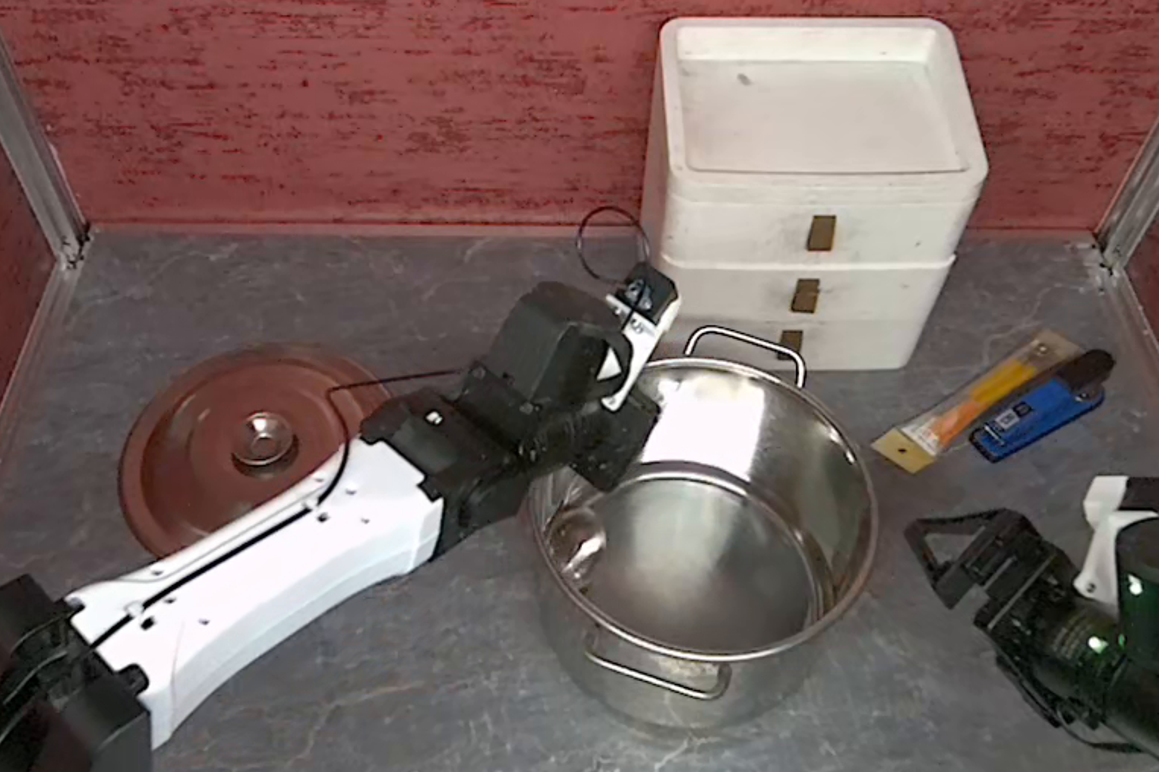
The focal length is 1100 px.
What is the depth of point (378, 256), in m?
1.214
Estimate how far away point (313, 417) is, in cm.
104.6
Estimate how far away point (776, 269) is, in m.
0.982
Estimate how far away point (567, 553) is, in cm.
93.4
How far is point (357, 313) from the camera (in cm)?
116.9
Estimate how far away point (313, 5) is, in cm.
104.5
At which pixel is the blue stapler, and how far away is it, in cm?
(1077, 385), 108.5 cm
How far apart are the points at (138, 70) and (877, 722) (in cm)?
91.9
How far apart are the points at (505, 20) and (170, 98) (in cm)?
36.0
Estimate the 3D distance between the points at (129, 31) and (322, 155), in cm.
22.6
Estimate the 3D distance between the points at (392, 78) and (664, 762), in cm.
68.9
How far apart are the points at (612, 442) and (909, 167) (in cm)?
40.0
